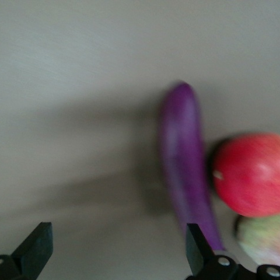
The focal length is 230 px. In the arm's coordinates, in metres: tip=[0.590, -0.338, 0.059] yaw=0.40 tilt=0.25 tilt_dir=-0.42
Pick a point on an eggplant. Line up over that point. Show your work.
Eggplant: at (185, 187)
Where the gripper would land: (112, 186)
Error right in the image ≈ 0.067 m
Error up in the image ≈ 0.006 m
Image right, in the arm's axes = (cos(yaw), sin(yaw)) = (cos(0.40), sin(0.40)) = (0.921, 0.389)
Image up, in the arm's axes = (-sin(yaw), cos(yaw)) = (-0.389, 0.921)
Move = error right × image right + error up × image up = 0.067 × (0.921, 0.389) + 0.006 × (-0.389, 0.921) = (0.059, 0.032) m
New position = tip + move = (0.590, -0.338) + (0.059, 0.032) = (0.649, -0.306) m
Distance to move = √(0.059² + 0.032²) = 0.067 m
Lined up before the move (within 0.02 m)? 0.067 ≥ 0.02, so no
